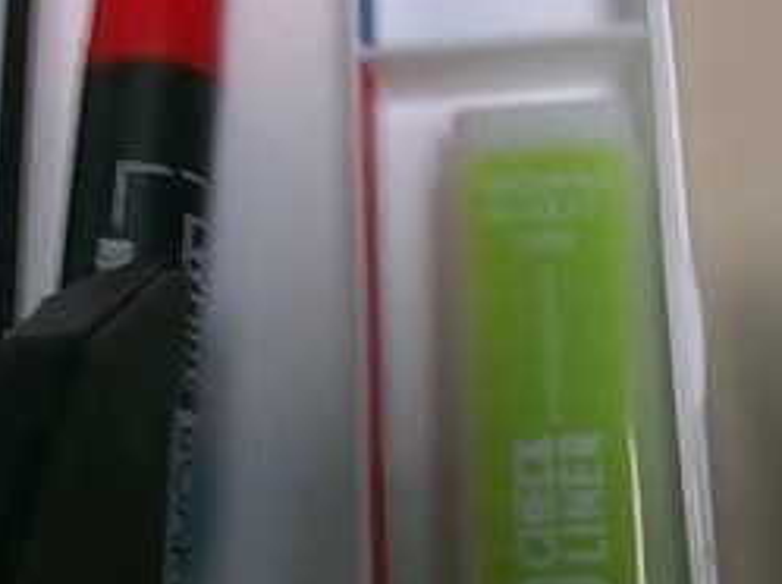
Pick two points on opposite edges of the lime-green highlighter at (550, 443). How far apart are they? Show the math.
True size ≈ 2.4 cm
Edges: (464, 450), (671, 435)
Size in pixels = √((671 − 464)² + (450 − 435)²) = 208 px
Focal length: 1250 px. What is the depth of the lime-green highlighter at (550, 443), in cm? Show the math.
Distance from the camera = focal length × true size / size in pixels = 1250 × 2.4 / 208 = 14.4 cm
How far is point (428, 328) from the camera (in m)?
0.15
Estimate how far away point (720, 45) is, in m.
0.17
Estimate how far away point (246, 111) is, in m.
0.16
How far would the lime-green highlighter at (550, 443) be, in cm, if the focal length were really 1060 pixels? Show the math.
Distance from the camera = focal length × true size / size in pixels = 1060 × 2.4 / 208 = 12.2 cm
